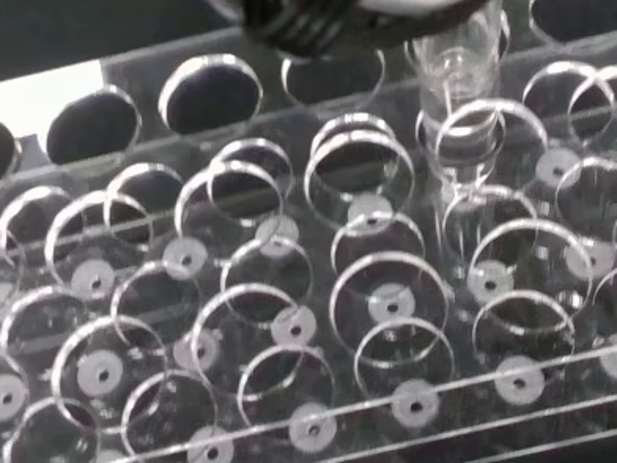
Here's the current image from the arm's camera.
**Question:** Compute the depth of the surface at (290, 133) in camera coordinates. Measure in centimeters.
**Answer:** Around 21.2 centimeters.

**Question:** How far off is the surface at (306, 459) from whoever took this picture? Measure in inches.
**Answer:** Around 8.6 inches.

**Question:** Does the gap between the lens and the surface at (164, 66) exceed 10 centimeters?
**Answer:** Yes.

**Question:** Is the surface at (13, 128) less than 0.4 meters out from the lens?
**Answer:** Yes.

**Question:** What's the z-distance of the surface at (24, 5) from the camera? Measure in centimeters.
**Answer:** Around 29.0 centimeters.

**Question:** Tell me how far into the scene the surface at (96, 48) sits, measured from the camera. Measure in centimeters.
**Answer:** Around 27.9 centimeters.

